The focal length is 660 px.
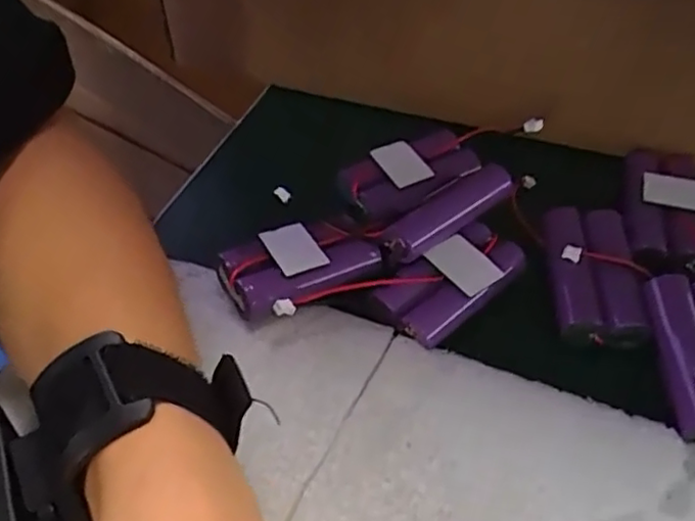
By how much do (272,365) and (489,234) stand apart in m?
0.117

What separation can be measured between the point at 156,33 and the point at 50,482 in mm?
711

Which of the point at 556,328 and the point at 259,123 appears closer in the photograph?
the point at 556,328

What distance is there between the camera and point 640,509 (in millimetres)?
226

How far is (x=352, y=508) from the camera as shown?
228 millimetres

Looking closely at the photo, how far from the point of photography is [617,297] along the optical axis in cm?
27.6

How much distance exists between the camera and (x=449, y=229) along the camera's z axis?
30.0 cm

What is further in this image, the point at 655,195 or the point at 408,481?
the point at 655,195

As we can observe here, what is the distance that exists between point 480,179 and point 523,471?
0.459 feet

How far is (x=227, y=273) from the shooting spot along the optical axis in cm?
28.4

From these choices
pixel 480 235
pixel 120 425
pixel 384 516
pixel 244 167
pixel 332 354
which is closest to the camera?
pixel 120 425

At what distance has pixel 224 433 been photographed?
0.206m

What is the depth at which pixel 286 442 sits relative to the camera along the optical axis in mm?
240

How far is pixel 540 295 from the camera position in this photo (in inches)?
11.39

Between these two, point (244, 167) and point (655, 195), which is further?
point (244, 167)

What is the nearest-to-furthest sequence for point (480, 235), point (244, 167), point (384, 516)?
point (384, 516)
point (480, 235)
point (244, 167)

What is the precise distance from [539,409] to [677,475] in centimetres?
5.2

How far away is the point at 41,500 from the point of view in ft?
0.626

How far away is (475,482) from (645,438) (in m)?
0.067

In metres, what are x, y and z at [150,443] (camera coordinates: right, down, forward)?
(-0.053, 0.049, 0.179)

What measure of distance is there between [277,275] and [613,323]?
0.459 ft

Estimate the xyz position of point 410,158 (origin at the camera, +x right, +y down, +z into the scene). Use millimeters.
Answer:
(32, -52, 336)

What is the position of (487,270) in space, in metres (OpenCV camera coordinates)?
(0.060, 0.004, 0.285)
